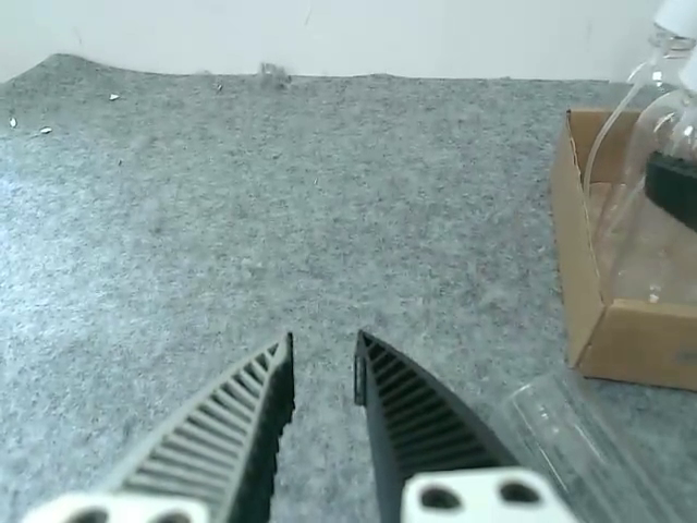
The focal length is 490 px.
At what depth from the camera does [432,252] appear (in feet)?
1.036

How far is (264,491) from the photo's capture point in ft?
0.317

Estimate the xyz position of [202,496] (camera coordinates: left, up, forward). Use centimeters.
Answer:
(2.3, -3.7, 7.8)

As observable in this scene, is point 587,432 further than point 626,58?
No

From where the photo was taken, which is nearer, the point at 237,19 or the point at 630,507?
the point at 630,507

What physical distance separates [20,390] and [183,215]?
155 millimetres

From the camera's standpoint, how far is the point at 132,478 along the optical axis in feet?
0.266

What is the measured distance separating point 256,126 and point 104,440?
293 mm

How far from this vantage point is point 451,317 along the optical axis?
0.914 feet

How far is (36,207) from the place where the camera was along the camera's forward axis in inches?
15.71

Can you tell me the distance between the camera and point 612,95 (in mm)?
415

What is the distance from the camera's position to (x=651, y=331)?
205 millimetres

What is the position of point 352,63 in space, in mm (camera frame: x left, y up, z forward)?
(-5, 198, 486)

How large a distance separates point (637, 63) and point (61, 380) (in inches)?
19.30

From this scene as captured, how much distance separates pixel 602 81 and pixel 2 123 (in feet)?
1.914

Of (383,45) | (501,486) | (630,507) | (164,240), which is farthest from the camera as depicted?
(383,45)

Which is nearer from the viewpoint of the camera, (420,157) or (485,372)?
(485,372)

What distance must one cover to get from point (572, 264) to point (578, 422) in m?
0.084

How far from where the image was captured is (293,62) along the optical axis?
50.1 cm

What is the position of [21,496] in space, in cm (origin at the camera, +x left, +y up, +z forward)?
(15.8, -11.2, 23.6)

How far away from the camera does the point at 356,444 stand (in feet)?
0.770

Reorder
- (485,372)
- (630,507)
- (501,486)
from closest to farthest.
(501,486), (630,507), (485,372)

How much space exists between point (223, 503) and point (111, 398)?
0.224 m
